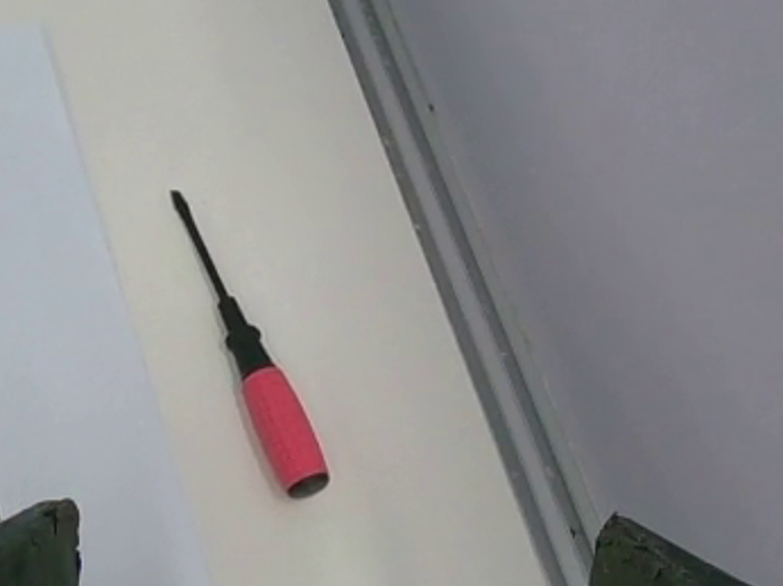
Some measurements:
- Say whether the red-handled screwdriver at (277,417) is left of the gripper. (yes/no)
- yes
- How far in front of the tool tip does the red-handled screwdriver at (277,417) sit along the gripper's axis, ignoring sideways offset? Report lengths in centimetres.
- 15.4cm more.
